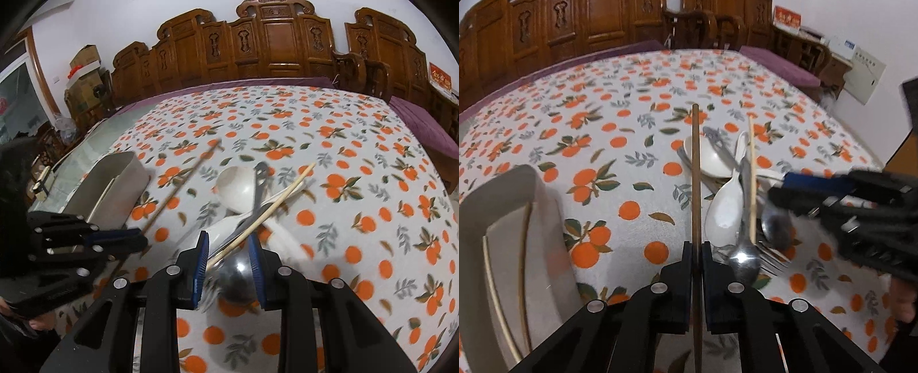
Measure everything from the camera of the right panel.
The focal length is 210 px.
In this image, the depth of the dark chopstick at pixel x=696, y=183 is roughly 139 millimetres.
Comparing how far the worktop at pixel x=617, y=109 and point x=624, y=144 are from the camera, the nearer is point x=624, y=144.
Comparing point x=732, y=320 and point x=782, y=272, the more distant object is point x=782, y=272.
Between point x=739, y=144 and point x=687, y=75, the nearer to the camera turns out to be point x=739, y=144.
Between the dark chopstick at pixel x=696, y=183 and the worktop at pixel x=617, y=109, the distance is 226 millimetres.
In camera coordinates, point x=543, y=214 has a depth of 129 millimetres.
